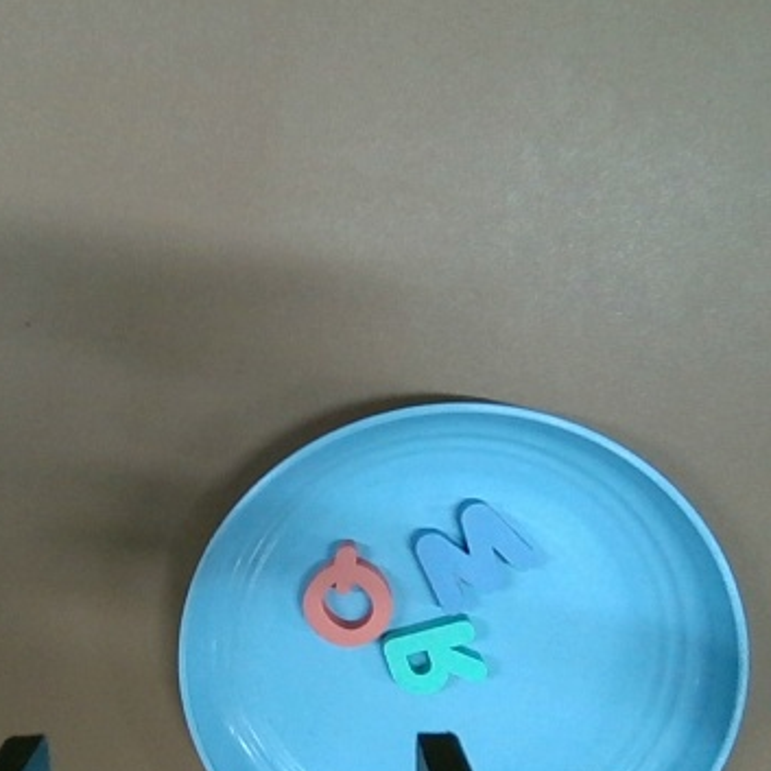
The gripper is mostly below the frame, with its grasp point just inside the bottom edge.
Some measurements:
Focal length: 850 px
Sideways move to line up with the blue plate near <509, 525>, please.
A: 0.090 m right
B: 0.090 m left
A
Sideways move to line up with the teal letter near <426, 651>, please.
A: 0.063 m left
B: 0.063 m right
B
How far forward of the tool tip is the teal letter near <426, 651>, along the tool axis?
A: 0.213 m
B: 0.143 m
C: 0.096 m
B
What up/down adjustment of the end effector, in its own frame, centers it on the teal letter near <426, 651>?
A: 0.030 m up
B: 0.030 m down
B
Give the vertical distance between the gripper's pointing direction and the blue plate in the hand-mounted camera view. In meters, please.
0.019 m up.
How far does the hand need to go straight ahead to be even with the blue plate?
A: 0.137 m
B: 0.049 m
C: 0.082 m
A
